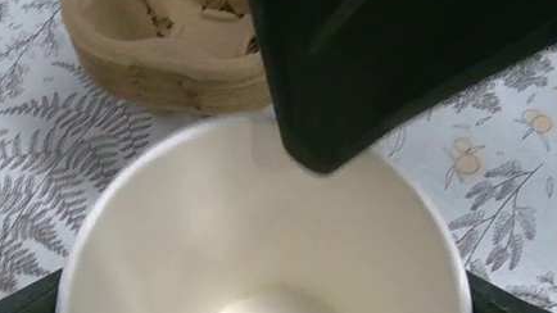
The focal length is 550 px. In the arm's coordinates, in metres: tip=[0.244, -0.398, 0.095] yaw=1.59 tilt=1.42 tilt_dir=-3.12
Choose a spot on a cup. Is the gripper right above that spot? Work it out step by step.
Cup: at (277, 253)
Where the gripper would land: (264, 263)
Offset right in the image: about 0.003 m
Offset up in the image: about 0.003 m
Image right, in the arm's axes = (cos(yaw), sin(yaw)) = (cos(1.59), sin(1.59)) = (-0.019, 1.000)
Image up, in the arm's axes = (-sin(yaw), cos(yaw)) = (-1.000, -0.019)
Move = offset right * image right + offset up * image up = 0.003 * (-0.019, 1.000) + 0.003 * (-1.000, -0.019) = (-0.003, 0.003) m
Goal = tip + move = (0.244, -0.398) + (-0.003, 0.003) = (0.241, -0.395) m
Distance to move = sqrt((-0.003)^2 + 0.003^2) = 0.004 m
Lined up (within 0.02 m)? 0.004 < 0.02, so yes
